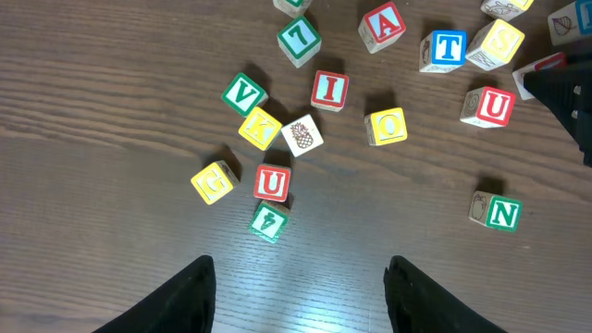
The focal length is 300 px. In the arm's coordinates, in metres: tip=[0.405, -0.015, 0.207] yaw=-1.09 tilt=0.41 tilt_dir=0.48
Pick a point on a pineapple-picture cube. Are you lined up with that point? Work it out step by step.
Pineapple-picture cube: pixel (301, 132)
Going straight down, the gripper lands at: (296, 190)
Offset right in the image: about 0.004 m
Offset up in the image: about 0.057 m
Image right, in the arm's axes = (cos(yaw), sin(yaw)) = (cos(-1.09), sin(-1.09)) = (0.462, -0.887)
Image up, in the arm's axes = (-sin(yaw), cos(yaw)) = (0.887, 0.462)
Move = offset right * image right + offset up * image up = 0.004 * (0.462, -0.887) + 0.057 * (0.887, 0.462) = (0.052, 0.023) m
Target = tip + move = (0.405, -0.015) + (0.052, 0.023) = (0.457, 0.008) m
Length of the move = sqrt(0.052^2 + 0.023^2) = 0.057 m
Lined up (within 0.02 m)? 0.057 >= 0.02, so no
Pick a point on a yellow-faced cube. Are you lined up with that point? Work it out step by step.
Yellow-faced cube: pixel (260, 129)
Going straight down, the gripper lands at: (296, 190)
Offset right in the image: about -0.033 m
Offset up in the image: about 0.059 m
Image right, in the arm's axes = (cos(yaw), sin(yaw)) = (cos(-1.09), sin(-1.09)) = (0.462, -0.887)
Image up, in the arm's axes = (-sin(yaw), cos(yaw)) = (0.887, 0.462)
Move = offset right * image right + offset up * image up = -0.033 * (0.462, -0.887) + 0.059 * (0.887, 0.462) = (0.037, 0.057) m
Target = tip + move = (0.405, -0.015) + (0.037, 0.057) = (0.442, 0.042) m
Length of the move = sqrt(0.037^2 + 0.057^2) = 0.068 m
Lined up (within 0.02 m)? 0.068 >= 0.02, so no
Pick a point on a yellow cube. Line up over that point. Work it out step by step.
Yellow cube: pixel (215, 181)
Going straight down, the gripper lands at: (296, 190)
Offset right in the image: about -0.076 m
Offset up in the image: about 0.010 m
Image right, in the arm's axes = (cos(yaw), sin(yaw)) = (cos(-1.09), sin(-1.09)) = (0.462, -0.887)
Image up, in the arm's axes = (-sin(yaw), cos(yaw)) = (0.887, 0.462)
Move = offset right * image right + offset up * image up = -0.076 * (0.462, -0.887) + 0.010 * (0.887, 0.462) = (-0.026, 0.072) m
Target = tip + move = (0.405, -0.015) + (-0.026, 0.072) = (0.379, 0.057) m
Length of the move = sqrt((-0.026)^2 + 0.072^2) = 0.077 m
Lined up already (within 0.02 m)? 0.077 >= 0.02, so no
